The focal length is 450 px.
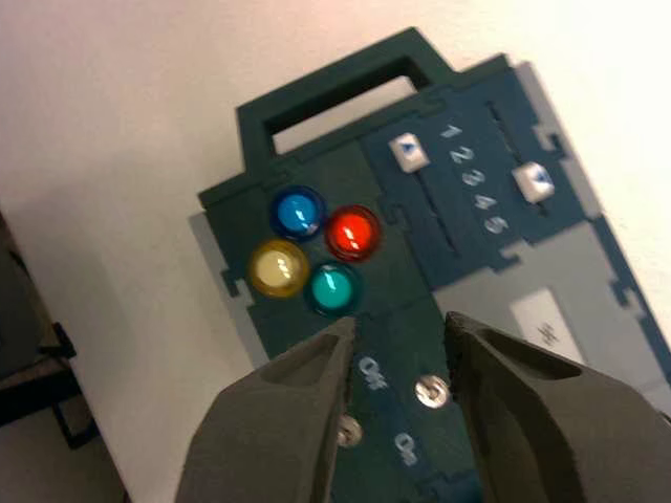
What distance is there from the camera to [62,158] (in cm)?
37.3

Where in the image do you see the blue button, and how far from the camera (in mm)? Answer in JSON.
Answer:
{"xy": [299, 212], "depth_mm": 253}

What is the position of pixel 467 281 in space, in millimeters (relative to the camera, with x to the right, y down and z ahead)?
(76, 17, 250)

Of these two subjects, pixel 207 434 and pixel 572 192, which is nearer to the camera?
pixel 207 434

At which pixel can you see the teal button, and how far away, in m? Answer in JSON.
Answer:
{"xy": [332, 290], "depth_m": 0.249}

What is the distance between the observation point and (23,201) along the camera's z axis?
37.5cm

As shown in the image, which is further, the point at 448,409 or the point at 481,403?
the point at 448,409

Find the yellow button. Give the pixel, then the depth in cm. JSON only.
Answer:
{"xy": [278, 269], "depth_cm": 25.3}

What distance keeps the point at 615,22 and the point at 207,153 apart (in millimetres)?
339

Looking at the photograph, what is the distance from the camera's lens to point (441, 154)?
25.4 centimetres

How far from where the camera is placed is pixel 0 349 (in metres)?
0.25

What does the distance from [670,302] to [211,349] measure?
355 millimetres

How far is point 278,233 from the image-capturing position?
0.853ft

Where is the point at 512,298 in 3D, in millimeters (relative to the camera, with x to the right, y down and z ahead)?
(101, 27, 247)

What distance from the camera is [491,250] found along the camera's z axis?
24.9 centimetres

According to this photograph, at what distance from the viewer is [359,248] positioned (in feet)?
0.82

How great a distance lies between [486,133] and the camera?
0.25 metres

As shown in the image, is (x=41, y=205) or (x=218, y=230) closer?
(x=218, y=230)

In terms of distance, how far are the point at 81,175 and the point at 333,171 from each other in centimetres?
22.9

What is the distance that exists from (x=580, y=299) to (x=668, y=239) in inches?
5.63
